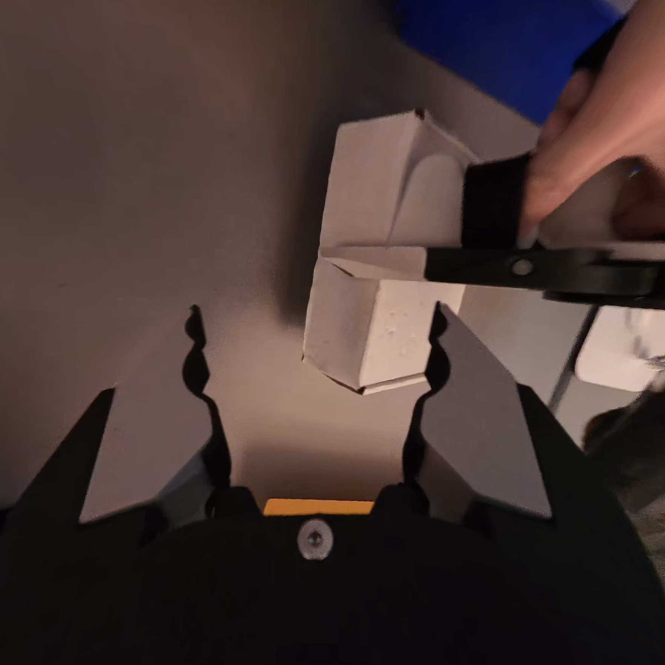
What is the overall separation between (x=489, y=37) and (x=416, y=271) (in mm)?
173

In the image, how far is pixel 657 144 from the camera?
111 millimetres

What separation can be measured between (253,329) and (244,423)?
8.3cm

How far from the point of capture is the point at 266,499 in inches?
11.30

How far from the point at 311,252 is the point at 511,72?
18.8cm

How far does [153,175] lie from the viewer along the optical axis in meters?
0.189

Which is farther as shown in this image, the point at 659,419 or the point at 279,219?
the point at 279,219

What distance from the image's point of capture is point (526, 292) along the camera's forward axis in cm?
32.7

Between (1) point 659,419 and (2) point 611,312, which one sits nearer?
(1) point 659,419

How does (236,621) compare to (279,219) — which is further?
(279,219)

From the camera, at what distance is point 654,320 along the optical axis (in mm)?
398

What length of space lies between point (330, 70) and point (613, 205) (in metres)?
0.190

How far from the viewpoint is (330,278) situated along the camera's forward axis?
0.191 m

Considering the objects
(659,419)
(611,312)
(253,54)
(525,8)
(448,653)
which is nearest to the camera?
(448,653)

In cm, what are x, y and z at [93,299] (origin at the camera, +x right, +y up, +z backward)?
(-16.0, 2.2, -19.6)

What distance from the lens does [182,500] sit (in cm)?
6.4

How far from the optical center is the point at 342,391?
0.284m

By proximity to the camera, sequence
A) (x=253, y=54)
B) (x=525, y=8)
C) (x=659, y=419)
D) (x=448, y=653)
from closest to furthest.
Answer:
1. (x=448, y=653)
2. (x=659, y=419)
3. (x=525, y=8)
4. (x=253, y=54)

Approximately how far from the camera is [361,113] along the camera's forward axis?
8.76 inches

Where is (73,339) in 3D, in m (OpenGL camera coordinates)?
(-0.176, -0.005, -0.198)

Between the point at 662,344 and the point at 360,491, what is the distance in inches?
17.43

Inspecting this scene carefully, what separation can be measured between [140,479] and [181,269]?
179 mm

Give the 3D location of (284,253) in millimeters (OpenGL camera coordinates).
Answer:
(-38, 61, -231)
